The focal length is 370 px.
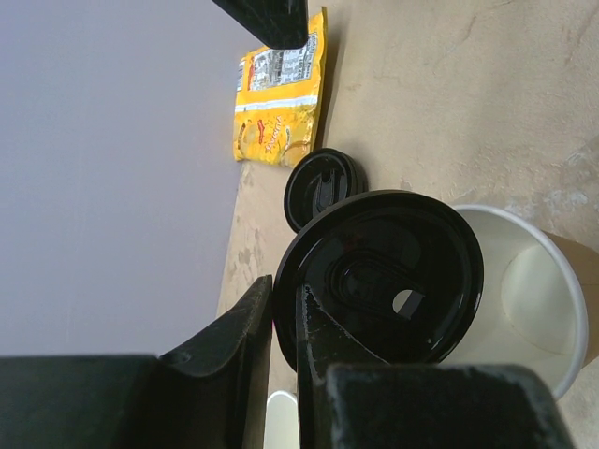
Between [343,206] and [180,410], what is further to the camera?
[343,206]

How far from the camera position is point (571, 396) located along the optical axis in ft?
0.65

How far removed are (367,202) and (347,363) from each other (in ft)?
0.25

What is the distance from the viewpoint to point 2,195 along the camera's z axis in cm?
47.5

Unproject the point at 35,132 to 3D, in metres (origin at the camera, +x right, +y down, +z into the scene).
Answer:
(-0.354, -0.124, 0.472)

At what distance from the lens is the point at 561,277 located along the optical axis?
0.20 meters

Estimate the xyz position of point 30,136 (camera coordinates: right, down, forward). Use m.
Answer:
(-0.359, -0.119, 0.471)

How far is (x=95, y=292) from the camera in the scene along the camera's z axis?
0.57 m

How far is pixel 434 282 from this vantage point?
0.533 feet

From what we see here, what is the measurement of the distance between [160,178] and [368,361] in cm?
55.3

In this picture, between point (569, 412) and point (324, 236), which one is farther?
point (569, 412)

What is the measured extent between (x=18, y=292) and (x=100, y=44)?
36.5cm

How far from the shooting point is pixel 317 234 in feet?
0.45

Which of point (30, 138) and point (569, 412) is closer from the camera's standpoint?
point (569, 412)

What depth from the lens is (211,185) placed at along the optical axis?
0.60 m

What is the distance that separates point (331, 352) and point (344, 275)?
0.263ft

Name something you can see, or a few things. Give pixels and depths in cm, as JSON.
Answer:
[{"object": "kraft cup", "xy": [538, 299], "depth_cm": 21.4}, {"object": "black lid", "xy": [379, 276], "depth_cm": 16.3}]

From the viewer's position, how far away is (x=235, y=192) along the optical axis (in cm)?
62.7
